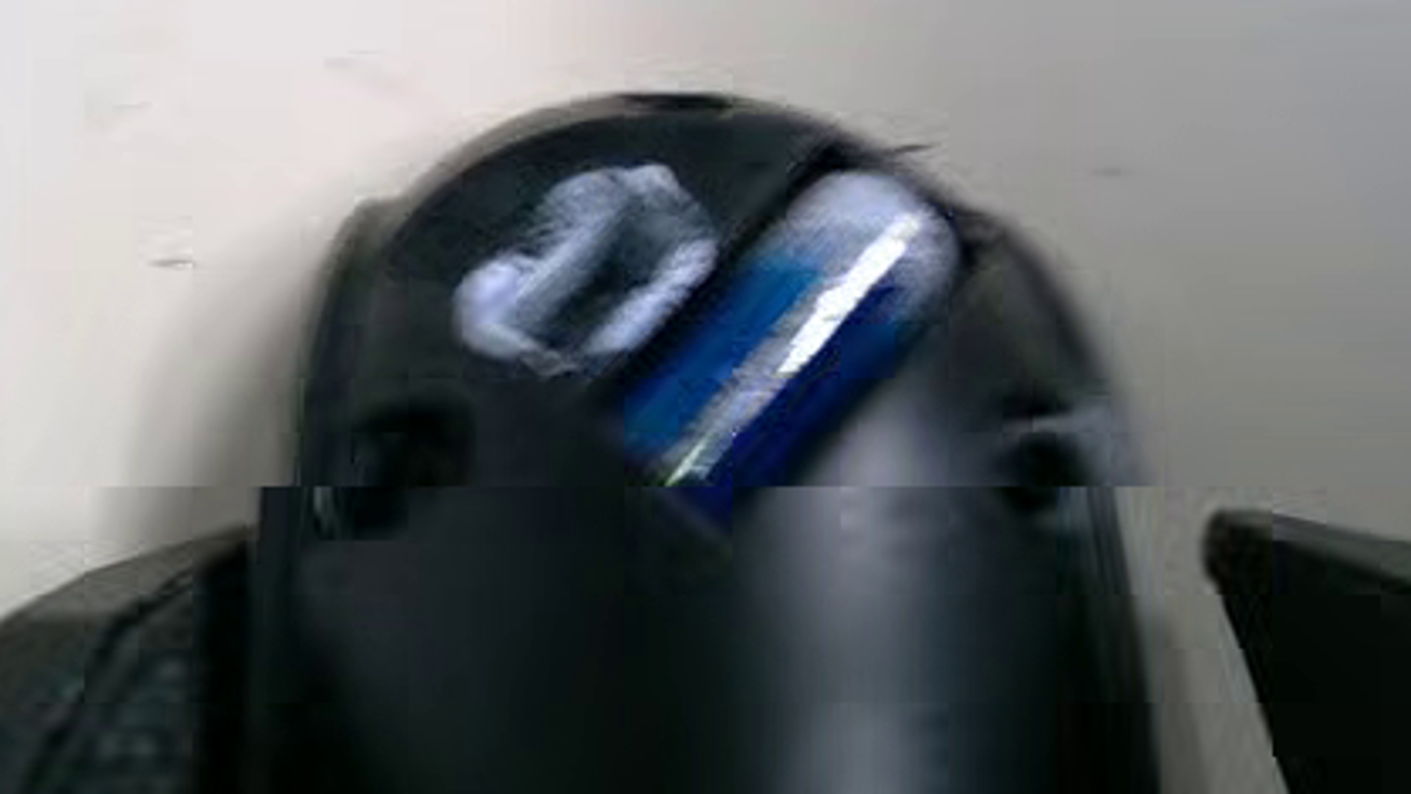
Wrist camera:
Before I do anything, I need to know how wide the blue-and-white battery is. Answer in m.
0.012 m
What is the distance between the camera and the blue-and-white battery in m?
0.091 m
